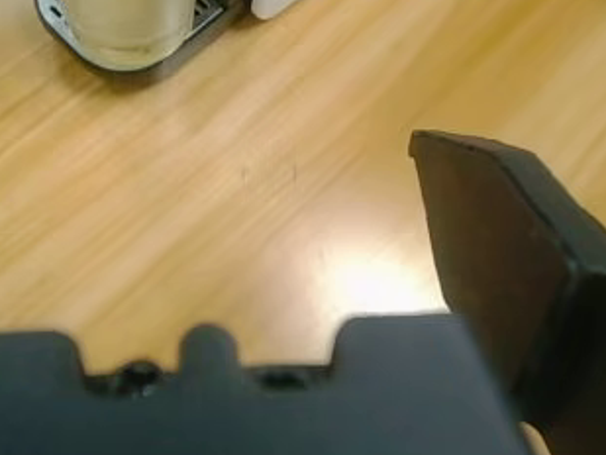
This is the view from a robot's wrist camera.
The additional distance from the camera to the spot at pixel x=316, y=30, beyond the spot at pixel x=506, y=255, is 9.4 inches.
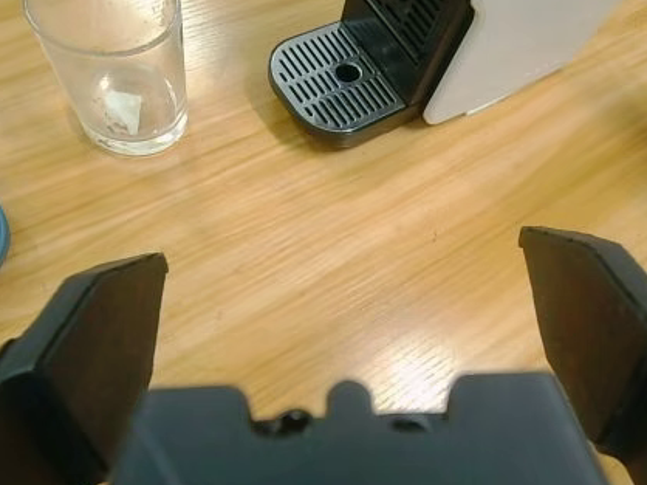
The additional distance from the camera to the spot at pixel x=290, y=13, beyond the spot at pixel x=383, y=34, is 2.4 inches.
